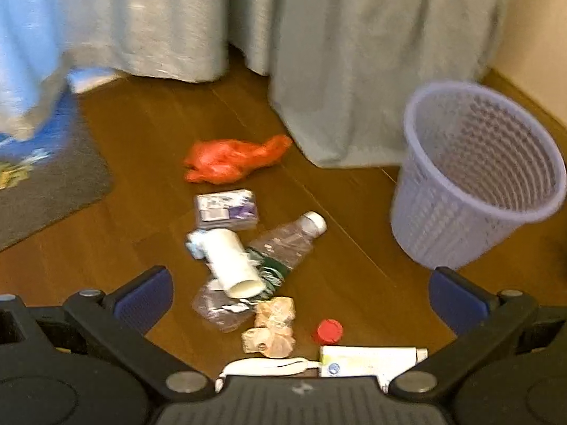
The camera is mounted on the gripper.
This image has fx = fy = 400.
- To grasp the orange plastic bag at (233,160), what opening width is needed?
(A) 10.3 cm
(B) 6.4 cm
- (B) 6.4 cm
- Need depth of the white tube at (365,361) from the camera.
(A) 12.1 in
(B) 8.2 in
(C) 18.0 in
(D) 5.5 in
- (C) 18.0 in
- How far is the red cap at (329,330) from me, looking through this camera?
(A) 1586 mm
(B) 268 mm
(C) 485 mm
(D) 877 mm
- (C) 485 mm
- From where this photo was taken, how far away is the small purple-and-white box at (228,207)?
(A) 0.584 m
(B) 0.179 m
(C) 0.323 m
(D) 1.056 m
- (A) 0.584 m
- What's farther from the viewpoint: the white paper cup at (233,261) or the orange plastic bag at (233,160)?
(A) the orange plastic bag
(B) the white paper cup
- (A) the orange plastic bag
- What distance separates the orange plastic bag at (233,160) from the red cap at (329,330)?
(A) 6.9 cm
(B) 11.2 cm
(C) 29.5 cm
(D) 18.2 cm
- (C) 29.5 cm
